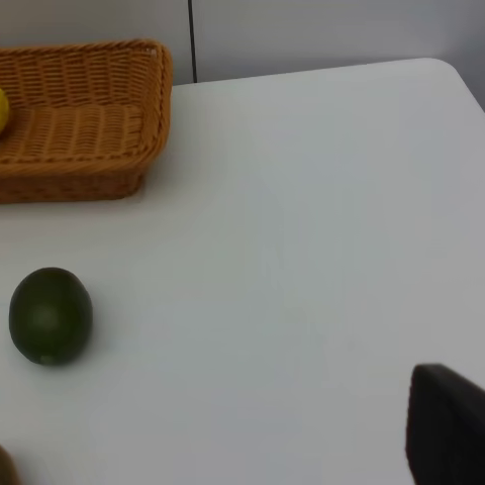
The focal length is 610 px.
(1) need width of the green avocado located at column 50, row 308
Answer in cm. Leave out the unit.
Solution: 5.6
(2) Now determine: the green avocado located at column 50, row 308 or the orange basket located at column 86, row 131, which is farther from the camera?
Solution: orange basket
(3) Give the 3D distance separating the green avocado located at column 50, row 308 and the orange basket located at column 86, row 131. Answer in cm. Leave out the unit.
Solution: 26.5
